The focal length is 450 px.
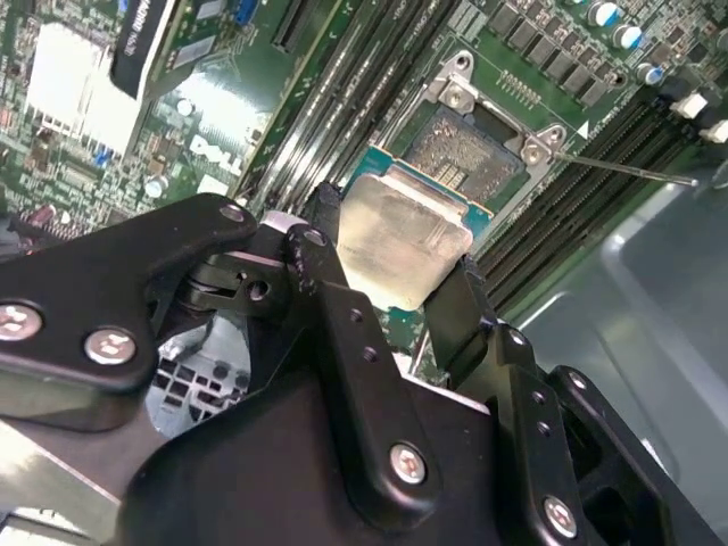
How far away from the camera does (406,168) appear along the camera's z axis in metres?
0.14

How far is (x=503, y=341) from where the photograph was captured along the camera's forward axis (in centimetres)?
11.4

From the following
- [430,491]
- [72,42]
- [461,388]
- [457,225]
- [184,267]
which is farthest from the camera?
[72,42]

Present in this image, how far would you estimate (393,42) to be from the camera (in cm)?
18.7

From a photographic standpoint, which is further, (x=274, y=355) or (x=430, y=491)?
(x=274, y=355)

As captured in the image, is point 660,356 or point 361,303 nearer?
point 361,303

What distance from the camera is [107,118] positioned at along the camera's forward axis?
0.20 metres

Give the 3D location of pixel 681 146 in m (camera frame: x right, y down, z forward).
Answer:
(0.147, -0.057, 0.205)

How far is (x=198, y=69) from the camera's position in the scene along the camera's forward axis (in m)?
0.20

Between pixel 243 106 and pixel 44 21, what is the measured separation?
0.282ft

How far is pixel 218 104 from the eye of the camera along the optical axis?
0.668 feet

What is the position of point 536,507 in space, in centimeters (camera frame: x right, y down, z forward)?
(2.5, 3.4, 6.5)

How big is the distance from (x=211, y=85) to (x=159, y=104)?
0.087ft

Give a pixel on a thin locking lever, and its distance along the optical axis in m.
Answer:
(633, 171), 0.210 m

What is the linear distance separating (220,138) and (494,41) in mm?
129

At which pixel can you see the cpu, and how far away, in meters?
[404,233], 0.141 meters

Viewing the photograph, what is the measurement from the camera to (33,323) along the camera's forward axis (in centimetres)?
5.7

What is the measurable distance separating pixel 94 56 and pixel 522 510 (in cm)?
22.0

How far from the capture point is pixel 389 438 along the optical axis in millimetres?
63
